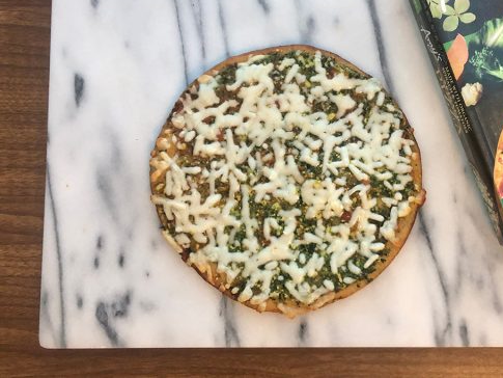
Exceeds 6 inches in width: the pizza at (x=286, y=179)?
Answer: yes
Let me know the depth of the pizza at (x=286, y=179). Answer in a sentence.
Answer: I'd estimate 32.8 inches.
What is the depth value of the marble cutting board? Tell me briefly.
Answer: Looks like 33.7 inches.
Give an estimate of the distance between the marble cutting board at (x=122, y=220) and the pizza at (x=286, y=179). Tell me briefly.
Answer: Roughly 5.6 inches.
